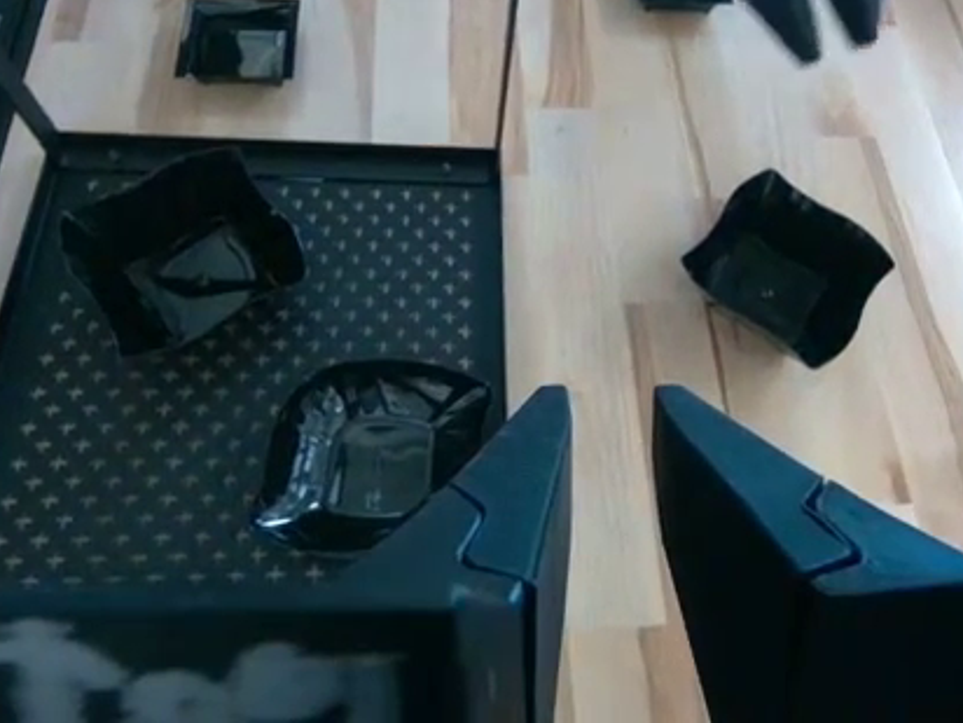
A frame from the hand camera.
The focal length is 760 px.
is the gripper right of the tiny glossy black angular plate at (239, 43)
Write 1 for yes and 0 for no. 1
How far to go forward till I'm level with the tiny glossy black angular plate at (239, 43), in inches? Digits only. 14.1
What vertical offset, in the gripper frame, lies between the tiny glossy black angular plate at (239, 43) and the gripper's approach axis, in inches? up by 1.6
